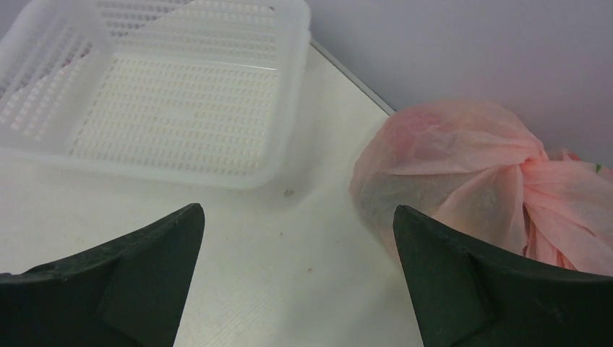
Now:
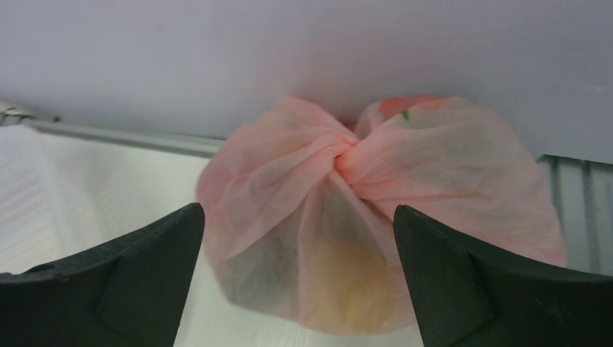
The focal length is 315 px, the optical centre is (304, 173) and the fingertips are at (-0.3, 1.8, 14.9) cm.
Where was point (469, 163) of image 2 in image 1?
out of view
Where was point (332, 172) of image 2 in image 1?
[517, 166]
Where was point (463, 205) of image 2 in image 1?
[600, 246]
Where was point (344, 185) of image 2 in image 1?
[521, 180]
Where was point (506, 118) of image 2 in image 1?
out of view
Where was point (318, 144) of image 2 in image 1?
[521, 142]
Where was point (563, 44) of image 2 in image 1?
out of view
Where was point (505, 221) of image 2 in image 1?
out of view
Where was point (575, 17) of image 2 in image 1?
out of view
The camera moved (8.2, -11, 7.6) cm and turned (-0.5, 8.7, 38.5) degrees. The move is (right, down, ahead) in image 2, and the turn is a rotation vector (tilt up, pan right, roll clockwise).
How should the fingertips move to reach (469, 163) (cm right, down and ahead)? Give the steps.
Same point in image 1: out of view, so can't triangulate
Depth by eye ≈ 20.3 cm
Right of the camera ≈ 10.8 cm
Down from the camera ≈ -0.7 cm
Offset = (right, down, depth) − fingertips = (10.8, -0.7, 20.3) − (-0.3, 1.8, 14.9) = (11.1, -2.5, 5.4) cm
Would closing now pinch that exact spot? no
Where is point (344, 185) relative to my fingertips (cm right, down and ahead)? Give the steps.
Same point in image 1: (521, 180)
Lens distortion: small
With the camera's turn undone = (521, 180) rotated by (0.5, -8.7, -38.5) degrees = (421, 66)
Shift in y = 66 − 185 = -119 px
Pixels from centre = 66 − 173 = -107 px
Depth = (focal length × move down − pixels from centre × move ahead) / shift = (315 × (-11) − (-107) × 7.6) / (-119) = (-3465 − (-813.2)) / (-119) = -2651.8 / (-119) = 22.3 cm
Right of the camera = (x − centre x) × depth / focal length = (344 − 304) × 22.3 / 315 = 2.8 cm
Down from the camera = (y − centre y) × depth / focal length = (185 − 173) × 22.3 / 315 = 0.8 cm
Offset = (right, down, depth) − fingertips = (2.8, 0.8, 22.3) − (-0.3, 1.8, 14.9) = (3.1, -1.0, 7.4) cm
Would closing now pinch that exact spot? no
